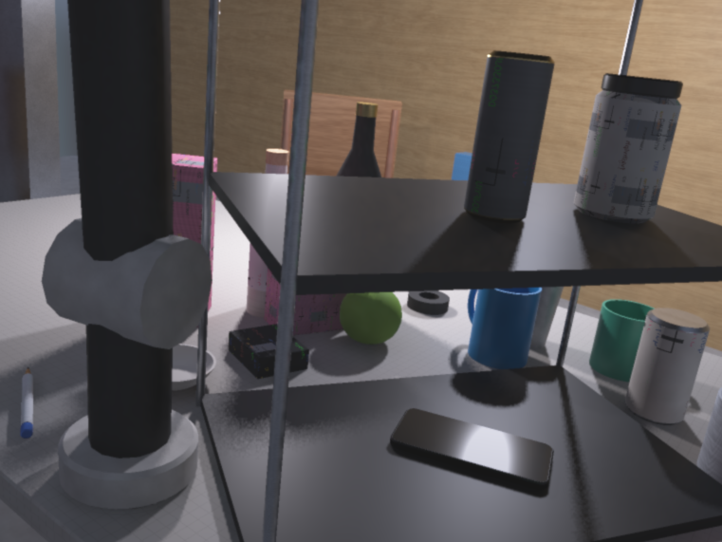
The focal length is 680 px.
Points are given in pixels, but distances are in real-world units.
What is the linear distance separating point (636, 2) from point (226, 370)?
616 mm

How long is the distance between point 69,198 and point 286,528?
114.5 cm

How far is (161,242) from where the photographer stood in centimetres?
50.6

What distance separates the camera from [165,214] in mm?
511

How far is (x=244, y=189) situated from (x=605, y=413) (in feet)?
1.57

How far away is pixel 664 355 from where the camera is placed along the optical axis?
2.480 feet

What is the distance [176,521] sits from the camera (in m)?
0.54

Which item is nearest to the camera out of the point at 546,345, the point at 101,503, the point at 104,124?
the point at 104,124

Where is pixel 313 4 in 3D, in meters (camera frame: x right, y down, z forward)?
(-0.023, -0.131, 0.332)

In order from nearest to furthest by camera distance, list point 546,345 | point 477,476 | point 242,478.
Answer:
point 242,478 → point 477,476 → point 546,345

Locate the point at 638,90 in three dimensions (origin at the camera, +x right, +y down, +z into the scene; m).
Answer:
(0.236, -0.153, 0.577)

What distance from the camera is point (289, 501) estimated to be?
0.56m

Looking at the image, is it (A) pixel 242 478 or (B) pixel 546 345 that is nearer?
(A) pixel 242 478

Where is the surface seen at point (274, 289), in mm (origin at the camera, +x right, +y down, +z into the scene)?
(-116, 24, 906)

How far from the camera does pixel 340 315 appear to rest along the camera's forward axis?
897mm

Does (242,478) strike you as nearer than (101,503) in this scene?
No

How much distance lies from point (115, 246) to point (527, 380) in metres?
0.53

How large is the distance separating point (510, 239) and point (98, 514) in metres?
0.39

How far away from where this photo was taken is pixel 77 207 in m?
1.40

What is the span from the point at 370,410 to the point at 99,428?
10.99 inches

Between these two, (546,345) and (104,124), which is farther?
(546,345)

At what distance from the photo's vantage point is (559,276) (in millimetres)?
451

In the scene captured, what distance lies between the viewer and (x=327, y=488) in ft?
1.92
